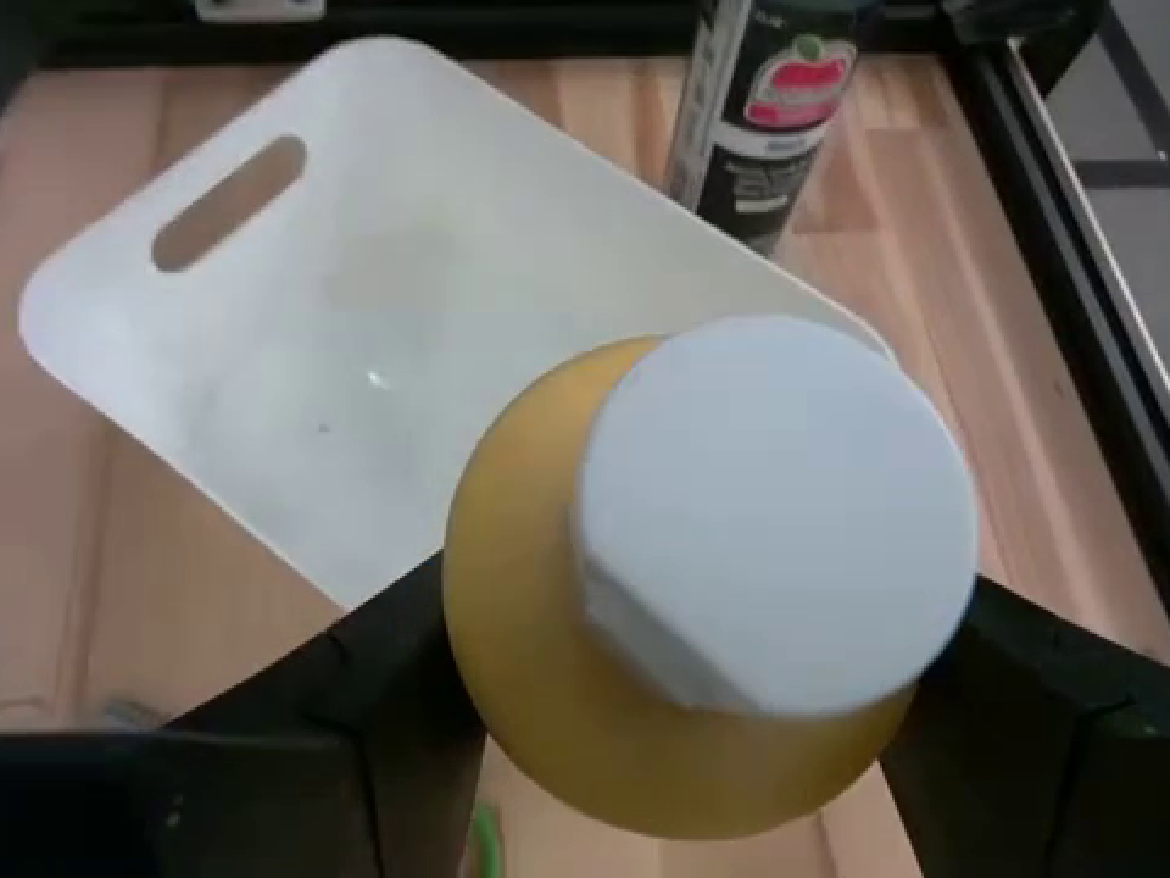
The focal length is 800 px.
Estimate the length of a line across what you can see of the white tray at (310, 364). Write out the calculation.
Physical size ~ 15.8 cm
Edge pixels: (272, 548), (589, 151)
Apparent size = sqrt((589 - 272)**2 + (548 - 151)**2) = 508 px
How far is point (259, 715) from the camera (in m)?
0.059
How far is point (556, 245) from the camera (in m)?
0.252
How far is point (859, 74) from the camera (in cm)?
37.2
